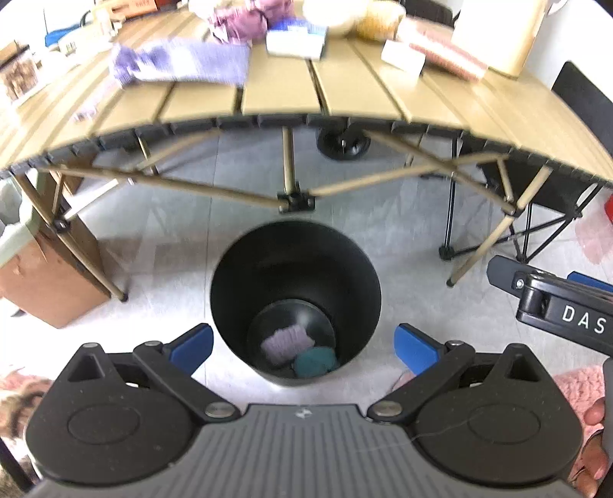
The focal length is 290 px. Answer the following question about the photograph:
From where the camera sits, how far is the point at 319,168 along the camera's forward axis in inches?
33.66

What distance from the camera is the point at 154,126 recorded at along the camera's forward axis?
6.51 inches

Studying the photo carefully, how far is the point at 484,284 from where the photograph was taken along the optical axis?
2.260 feet

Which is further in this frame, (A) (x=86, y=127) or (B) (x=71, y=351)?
(B) (x=71, y=351)

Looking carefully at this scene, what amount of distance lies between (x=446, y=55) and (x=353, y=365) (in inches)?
22.45

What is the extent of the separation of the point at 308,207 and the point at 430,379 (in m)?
0.33

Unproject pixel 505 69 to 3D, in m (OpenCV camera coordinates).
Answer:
(0.335, -0.312, 0.311)

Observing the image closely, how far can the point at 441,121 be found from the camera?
0.18m

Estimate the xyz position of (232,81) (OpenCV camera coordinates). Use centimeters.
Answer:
(-5.7, -13.7, 18.9)

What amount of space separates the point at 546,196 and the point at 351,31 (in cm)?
59.9

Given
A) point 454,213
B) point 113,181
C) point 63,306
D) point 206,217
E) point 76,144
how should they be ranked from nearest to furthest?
point 76,144, point 113,181, point 63,306, point 206,217, point 454,213

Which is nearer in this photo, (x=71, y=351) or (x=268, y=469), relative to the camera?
(x=268, y=469)

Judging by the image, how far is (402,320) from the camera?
2.057 ft

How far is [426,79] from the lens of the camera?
23.7cm

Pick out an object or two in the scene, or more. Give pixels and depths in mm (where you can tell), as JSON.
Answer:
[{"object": "cardboard box", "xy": [49, 284]}, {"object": "pink-purple wad", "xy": [239, 21], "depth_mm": 214}, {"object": "black trash bin", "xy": [295, 268], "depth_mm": 510}, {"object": "tan slatted table", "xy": [275, 91], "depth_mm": 188}, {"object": "purple cloth", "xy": [180, 63], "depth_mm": 180}, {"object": "teal wad", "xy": [314, 361], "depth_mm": 523}]

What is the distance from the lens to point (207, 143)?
0.90 m

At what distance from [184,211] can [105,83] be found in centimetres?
54.8

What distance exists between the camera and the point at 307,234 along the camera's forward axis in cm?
42.3
